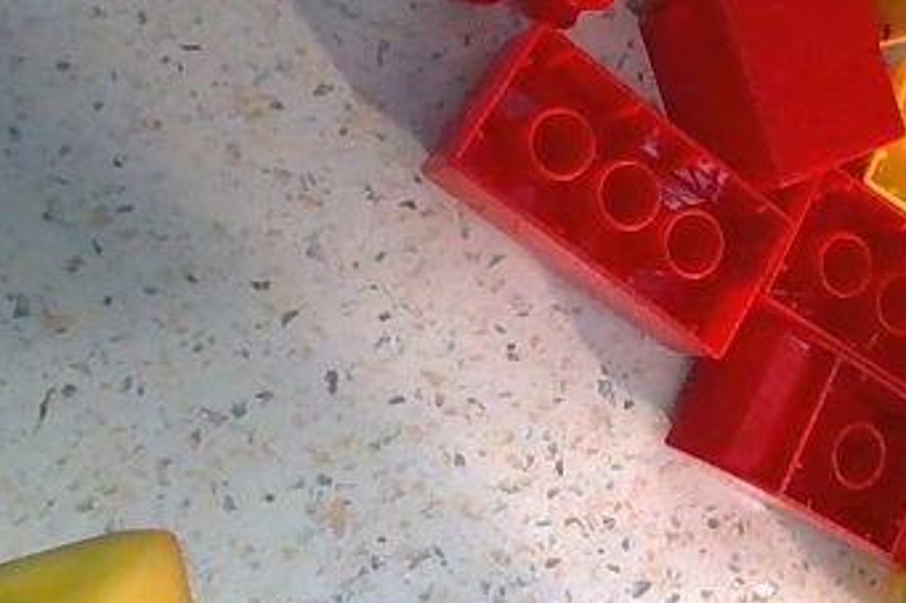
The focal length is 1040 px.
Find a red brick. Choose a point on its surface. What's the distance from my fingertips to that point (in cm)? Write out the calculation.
Where the fingertips would meet: at (542, 591), depth ≈ 9.3 cm
Red brick: at (607, 187), depth ≈ 19.0 cm
Forward = object depth - fingertip depth = 19.0 - 9.3 = 9.7 cm
Right of the fingertips ≈ 1.3 cm
Down from the fingertips ≈ -3.9 cm
Straight-line distance = sqrt(forward^2 + right^2 + down^2) = sqrt(9.7^2 + 1.3^2 + (-3.9)^2) = 10.5 cm
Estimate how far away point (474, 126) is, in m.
0.18
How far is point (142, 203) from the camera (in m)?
0.18
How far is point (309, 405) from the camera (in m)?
0.19
